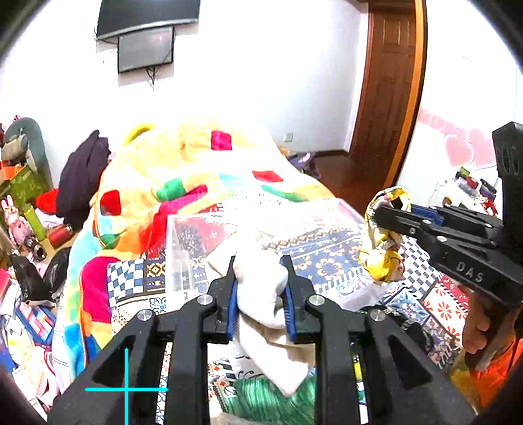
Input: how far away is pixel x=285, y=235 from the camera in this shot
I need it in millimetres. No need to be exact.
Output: approx. 329 mm
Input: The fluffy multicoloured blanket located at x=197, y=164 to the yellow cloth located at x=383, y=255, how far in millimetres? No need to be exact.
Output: approx. 591 mm
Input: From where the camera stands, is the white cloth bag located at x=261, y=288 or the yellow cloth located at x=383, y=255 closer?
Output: the white cloth bag
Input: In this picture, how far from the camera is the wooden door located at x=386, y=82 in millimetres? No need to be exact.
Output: approx. 1397 mm
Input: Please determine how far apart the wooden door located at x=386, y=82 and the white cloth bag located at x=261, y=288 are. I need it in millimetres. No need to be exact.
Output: approx. 2222 mm
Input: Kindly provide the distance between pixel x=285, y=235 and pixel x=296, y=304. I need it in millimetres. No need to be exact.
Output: approx. 252 mm
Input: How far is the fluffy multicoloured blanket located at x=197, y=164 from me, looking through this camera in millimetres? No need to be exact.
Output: approx. 611 mm
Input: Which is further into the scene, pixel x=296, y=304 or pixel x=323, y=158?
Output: pixel x=323, y=158
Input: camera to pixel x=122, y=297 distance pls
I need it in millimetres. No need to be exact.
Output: approx. 197 mm
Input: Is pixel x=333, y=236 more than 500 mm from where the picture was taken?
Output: no
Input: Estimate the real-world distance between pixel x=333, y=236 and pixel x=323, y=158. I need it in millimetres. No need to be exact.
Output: approx. 2013 mm
